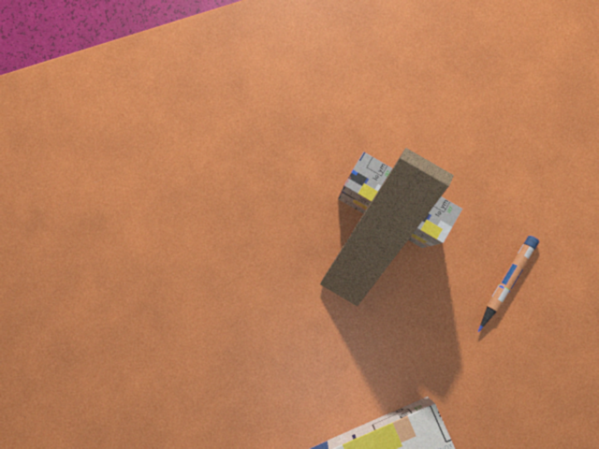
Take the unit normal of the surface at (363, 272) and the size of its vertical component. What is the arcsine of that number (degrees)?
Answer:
37°
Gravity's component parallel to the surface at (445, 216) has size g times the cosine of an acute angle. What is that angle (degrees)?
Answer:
90°
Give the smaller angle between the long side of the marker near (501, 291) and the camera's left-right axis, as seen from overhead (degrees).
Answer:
58°
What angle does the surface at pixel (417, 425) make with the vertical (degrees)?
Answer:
90°
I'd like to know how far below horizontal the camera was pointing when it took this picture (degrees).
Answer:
85°
